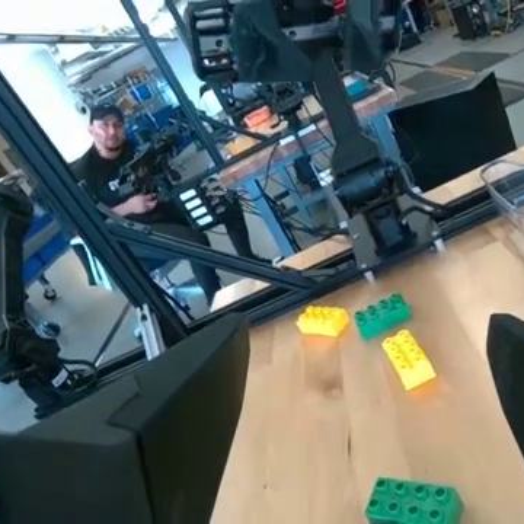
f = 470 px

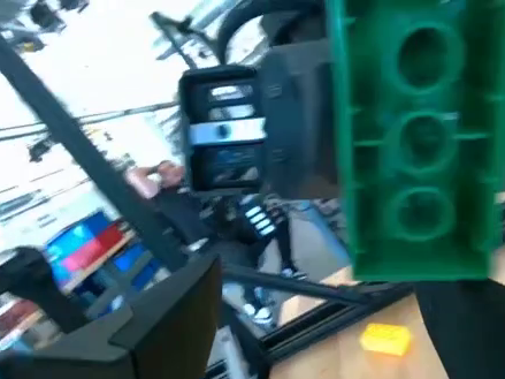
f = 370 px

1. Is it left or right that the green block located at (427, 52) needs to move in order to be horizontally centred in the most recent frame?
left
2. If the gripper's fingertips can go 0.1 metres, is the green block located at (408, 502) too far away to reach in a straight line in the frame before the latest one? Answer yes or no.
yes
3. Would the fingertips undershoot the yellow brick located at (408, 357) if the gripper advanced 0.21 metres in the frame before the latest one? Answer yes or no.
yes
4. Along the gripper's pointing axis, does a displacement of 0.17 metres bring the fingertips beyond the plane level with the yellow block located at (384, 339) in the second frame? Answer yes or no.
no
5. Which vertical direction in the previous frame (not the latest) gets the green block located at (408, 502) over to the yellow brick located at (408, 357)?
up
